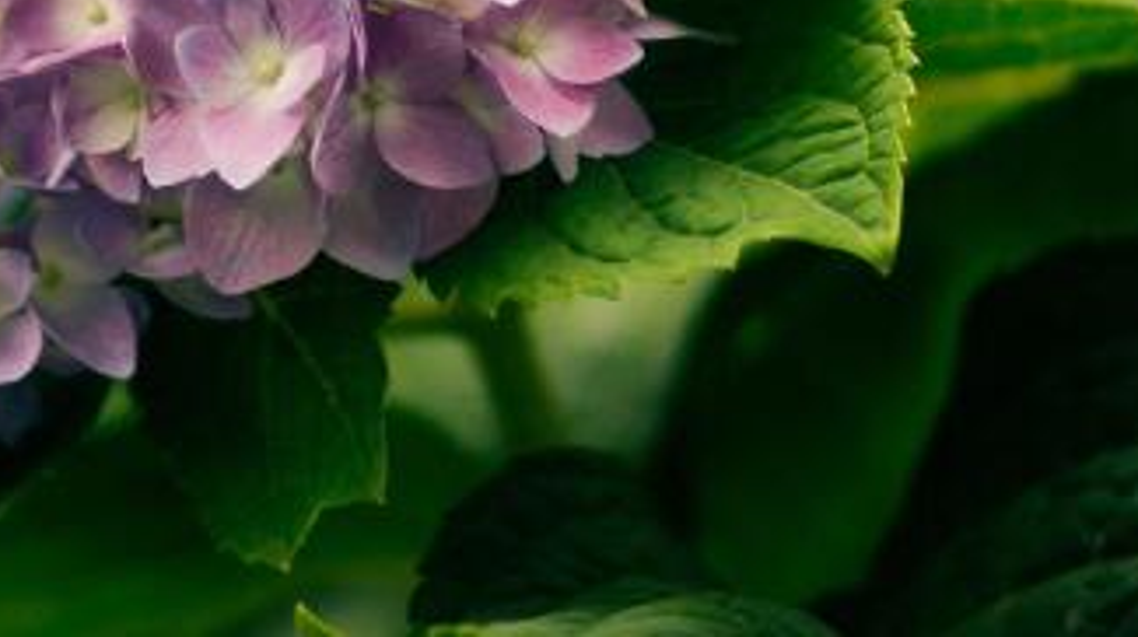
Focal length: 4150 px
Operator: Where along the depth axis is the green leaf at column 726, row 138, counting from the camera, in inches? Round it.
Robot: ~21 inches
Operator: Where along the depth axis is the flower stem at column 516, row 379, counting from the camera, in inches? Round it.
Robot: ~24 inches
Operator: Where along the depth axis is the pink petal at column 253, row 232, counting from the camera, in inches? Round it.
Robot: ~21 inches
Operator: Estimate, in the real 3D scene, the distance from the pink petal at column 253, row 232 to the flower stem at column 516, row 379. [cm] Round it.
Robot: ~10 centimeters
